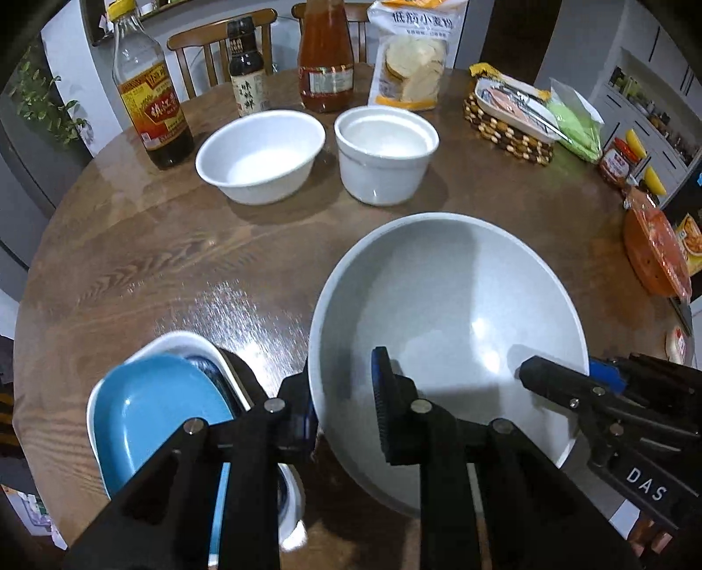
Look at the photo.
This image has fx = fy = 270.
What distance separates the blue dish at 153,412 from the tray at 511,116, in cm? 48.1
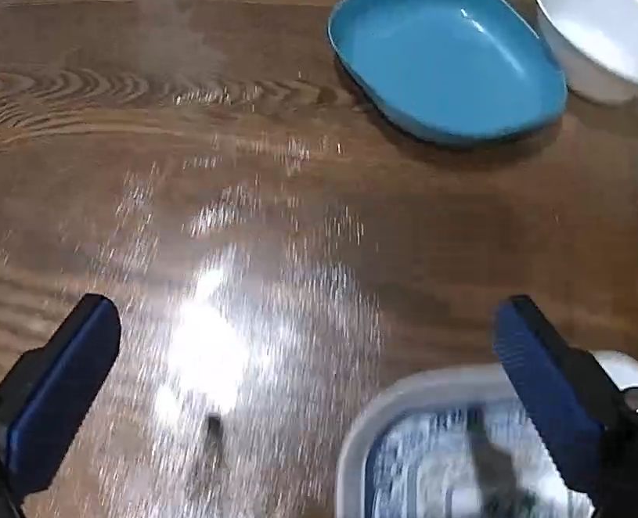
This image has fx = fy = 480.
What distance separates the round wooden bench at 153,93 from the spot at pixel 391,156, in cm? 13.9
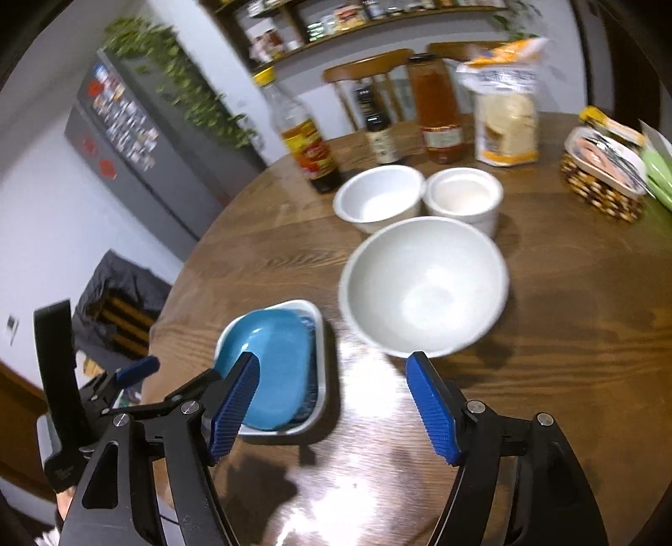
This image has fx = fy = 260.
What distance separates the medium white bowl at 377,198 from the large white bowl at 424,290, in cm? 16.8
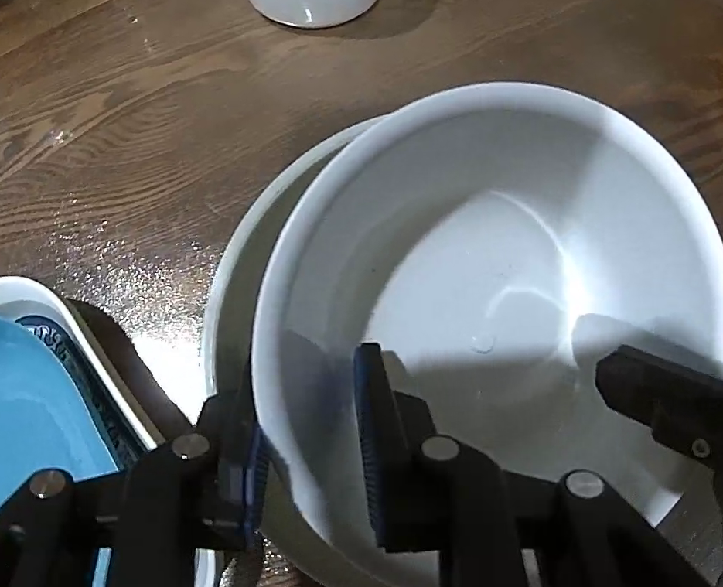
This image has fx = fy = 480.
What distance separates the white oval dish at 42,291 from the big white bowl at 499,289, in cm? 15.0
